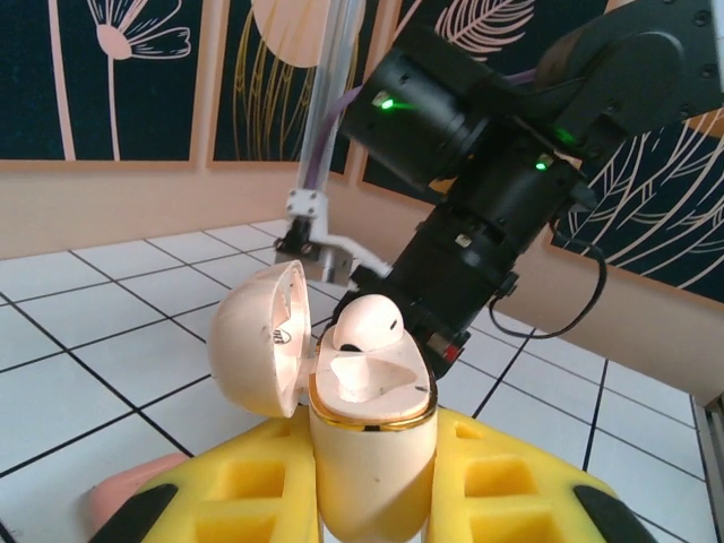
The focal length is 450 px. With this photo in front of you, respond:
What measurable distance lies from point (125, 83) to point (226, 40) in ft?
0.544

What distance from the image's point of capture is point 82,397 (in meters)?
0.333

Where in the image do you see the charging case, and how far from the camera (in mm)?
(373, 451), 67 mm

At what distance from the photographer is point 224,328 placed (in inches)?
2.78

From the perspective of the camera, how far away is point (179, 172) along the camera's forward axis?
0.641 m

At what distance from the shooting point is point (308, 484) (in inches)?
2.52

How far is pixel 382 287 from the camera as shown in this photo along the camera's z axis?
0.223 metres

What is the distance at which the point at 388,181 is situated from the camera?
809 mm

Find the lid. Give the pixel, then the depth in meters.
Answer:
(258, 336), 0.067 meters

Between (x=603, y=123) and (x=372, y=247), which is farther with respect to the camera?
(x=372, y=247)

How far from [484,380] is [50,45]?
576 millimetres

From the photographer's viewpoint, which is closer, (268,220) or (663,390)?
(663,390)

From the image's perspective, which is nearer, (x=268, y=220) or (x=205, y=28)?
(x=205, y=28)

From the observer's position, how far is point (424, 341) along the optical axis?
0.225 m

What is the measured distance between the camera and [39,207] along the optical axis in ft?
1.651

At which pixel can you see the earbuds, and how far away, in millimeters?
[367,324], 92 millimeters

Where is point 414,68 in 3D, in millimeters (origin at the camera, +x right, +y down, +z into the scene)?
(28, -105, 228)

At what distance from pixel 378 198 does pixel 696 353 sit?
540 millimetres

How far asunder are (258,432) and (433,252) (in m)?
0.178

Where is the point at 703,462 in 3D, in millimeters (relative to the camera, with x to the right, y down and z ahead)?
(340, 187, 440)
